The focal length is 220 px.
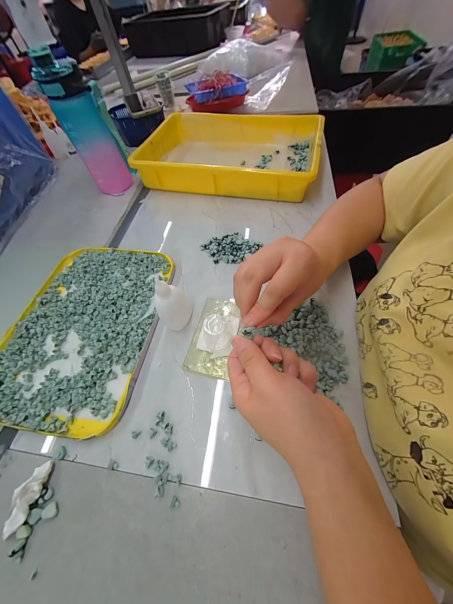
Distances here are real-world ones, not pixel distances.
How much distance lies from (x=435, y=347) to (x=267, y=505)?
0.675ft

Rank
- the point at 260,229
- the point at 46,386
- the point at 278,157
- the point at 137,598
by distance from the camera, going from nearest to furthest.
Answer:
the point at 137,598, the point at 46,386, the point at 260,229, the point at 278,157

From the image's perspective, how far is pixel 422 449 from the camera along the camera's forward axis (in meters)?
0.163

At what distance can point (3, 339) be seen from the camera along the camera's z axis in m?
0.304

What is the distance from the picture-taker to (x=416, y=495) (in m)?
0.169

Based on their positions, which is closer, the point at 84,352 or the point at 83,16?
the point at 84,352

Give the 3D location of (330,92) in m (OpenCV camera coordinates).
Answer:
(0.476, -0.964, 1.005)

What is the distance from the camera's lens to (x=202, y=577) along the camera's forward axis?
0.183 m

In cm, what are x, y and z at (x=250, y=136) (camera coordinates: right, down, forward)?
(5.9, -40.7, 53.7)

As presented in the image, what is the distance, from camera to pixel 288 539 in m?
0.189

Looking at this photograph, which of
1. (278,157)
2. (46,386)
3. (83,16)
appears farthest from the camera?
(83,16)

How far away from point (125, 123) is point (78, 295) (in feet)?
1.671

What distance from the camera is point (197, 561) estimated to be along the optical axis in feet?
0.614

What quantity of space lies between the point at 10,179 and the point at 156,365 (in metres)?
0.488

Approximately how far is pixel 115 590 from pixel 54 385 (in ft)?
0.659

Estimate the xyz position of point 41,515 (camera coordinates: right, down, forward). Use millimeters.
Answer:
(-175, 202, 207)

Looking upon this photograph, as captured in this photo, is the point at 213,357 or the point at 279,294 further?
the point at 213,357

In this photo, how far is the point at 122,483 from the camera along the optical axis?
21.7 centimetres

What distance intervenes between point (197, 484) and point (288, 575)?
97 mm

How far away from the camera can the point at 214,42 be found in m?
1.232

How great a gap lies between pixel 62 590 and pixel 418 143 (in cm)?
141.9

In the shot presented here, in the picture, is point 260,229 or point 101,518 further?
point 260,229

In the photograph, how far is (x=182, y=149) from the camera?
558 millimetres
